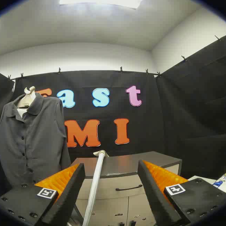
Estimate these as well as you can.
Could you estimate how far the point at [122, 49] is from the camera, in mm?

2375mm from the camera.

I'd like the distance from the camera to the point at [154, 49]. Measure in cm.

It's 238.3cm away.

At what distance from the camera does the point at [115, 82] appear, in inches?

Roughly 58.3in.

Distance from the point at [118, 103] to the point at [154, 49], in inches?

Looks like 89.3in.

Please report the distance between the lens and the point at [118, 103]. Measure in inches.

It's roughly 55.1in from the lens.

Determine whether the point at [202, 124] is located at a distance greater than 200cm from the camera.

no

